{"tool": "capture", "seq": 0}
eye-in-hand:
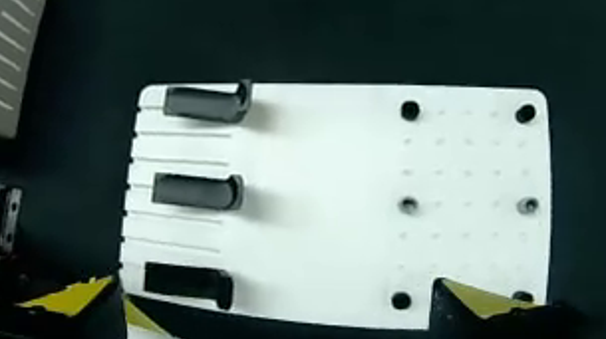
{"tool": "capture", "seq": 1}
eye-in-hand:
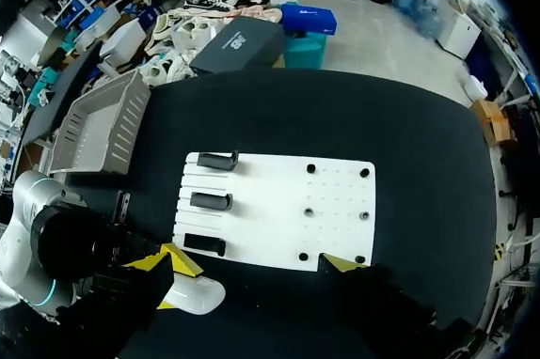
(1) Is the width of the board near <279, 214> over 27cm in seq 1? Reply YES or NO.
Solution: NO
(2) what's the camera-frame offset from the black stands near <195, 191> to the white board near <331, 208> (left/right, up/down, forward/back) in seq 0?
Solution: right: 8.6cm, then down: 1.2cm, then forward: 0.4cm
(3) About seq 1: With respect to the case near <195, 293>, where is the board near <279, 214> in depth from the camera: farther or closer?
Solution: farther
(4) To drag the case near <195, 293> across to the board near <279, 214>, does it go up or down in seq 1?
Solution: up
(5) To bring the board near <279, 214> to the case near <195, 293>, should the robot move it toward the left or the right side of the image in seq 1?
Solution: left
